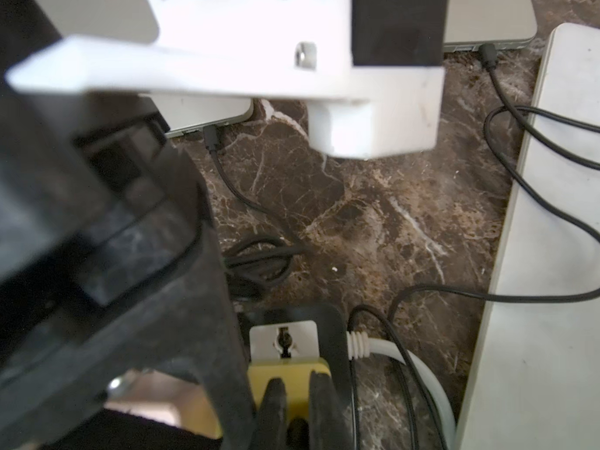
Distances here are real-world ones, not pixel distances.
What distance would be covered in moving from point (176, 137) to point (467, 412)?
24.4 centimetres

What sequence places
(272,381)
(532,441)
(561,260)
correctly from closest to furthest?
1. (272,381)
2. (532,441)
3. (561,260)

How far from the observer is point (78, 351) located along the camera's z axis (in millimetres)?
46

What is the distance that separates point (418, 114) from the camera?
0.076 metres

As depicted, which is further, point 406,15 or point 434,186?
point 434,186

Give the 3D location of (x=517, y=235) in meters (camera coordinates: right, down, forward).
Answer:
(0.125, 0.005, 0.170)

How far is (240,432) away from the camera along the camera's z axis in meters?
0.084

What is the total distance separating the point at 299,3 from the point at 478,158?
0.586 feet

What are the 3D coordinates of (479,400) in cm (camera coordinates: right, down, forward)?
(8.9, 8.1, 14.7)

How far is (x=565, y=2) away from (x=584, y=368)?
0.824 ft

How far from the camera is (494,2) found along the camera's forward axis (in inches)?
8.59

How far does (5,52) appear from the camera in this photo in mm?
49

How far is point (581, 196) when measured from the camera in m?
0.173

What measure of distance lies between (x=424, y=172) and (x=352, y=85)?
0.152 meters

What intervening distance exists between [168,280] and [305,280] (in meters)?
0.142

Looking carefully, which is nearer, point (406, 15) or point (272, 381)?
point (406, 15)

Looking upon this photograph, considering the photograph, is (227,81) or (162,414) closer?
(227,81)

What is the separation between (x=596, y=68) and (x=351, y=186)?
6.96 inches

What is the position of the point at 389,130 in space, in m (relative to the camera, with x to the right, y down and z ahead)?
(0.023, -0.022, 0.074)

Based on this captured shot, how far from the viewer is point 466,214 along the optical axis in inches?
7.49

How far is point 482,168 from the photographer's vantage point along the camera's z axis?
7.80 inches

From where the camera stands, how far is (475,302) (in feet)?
0.575

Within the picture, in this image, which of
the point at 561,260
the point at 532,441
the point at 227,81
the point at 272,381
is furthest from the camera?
the point at 561,260
